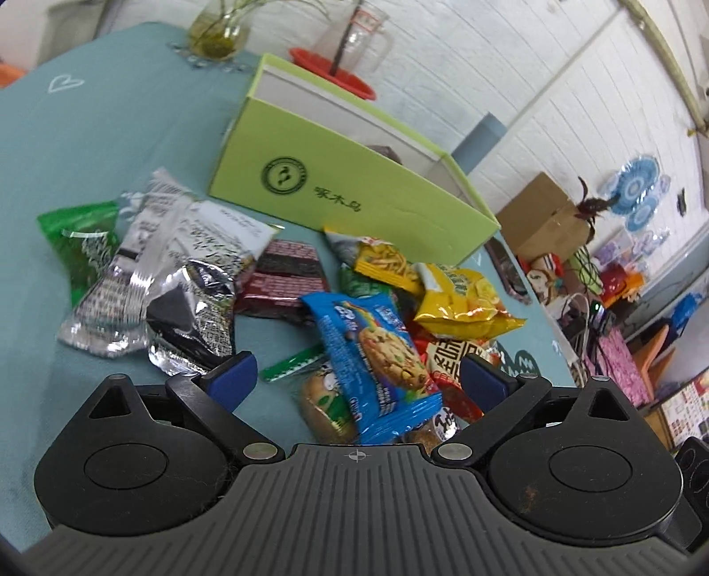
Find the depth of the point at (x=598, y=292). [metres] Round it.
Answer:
About 1.05 metres
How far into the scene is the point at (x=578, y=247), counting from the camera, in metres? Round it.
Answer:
About 0.93 metres
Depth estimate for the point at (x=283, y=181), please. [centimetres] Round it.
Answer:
About 25 centimetres
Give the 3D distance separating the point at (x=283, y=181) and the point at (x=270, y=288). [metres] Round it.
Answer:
About 0.10 metres
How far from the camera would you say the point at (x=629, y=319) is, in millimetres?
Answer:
About 2016 millimetres
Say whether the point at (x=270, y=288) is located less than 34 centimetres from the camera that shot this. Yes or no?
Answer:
Yes
